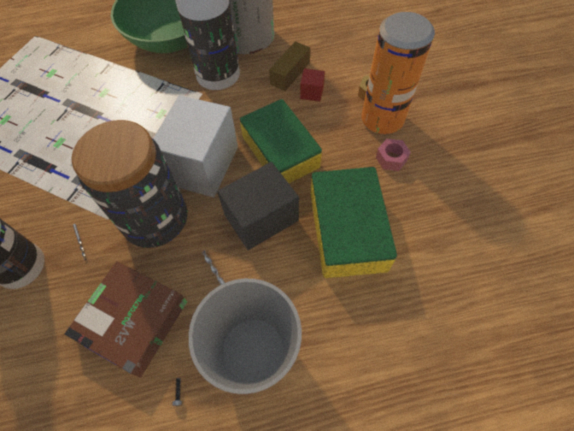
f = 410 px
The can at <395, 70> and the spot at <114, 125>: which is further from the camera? can at <395, 70>
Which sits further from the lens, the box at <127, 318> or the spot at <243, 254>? spot at <243, 254>
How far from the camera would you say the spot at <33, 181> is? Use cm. 48.9
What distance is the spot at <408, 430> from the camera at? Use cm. 35.9
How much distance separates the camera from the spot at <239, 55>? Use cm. 58.5
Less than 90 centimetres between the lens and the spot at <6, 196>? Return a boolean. true
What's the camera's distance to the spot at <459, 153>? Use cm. 49.7
